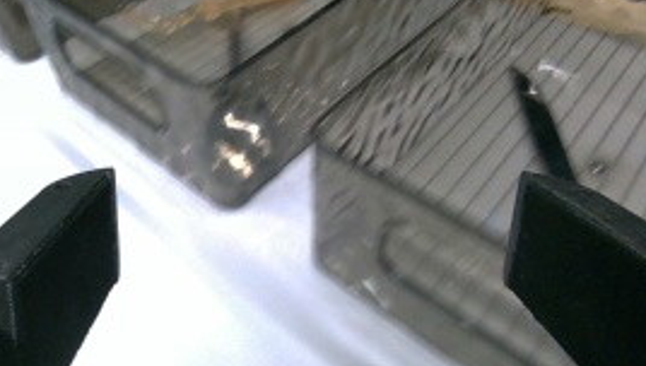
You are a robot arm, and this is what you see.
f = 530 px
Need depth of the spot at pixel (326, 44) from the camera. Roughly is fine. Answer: 23cm.
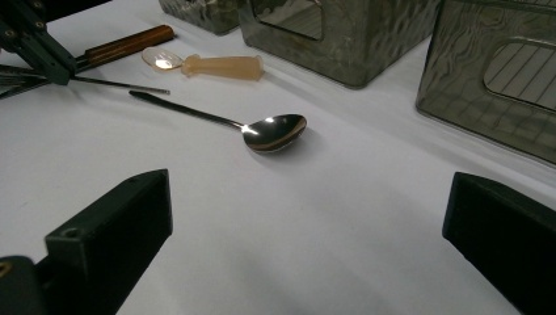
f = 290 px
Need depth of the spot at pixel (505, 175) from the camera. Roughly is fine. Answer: 16cm.
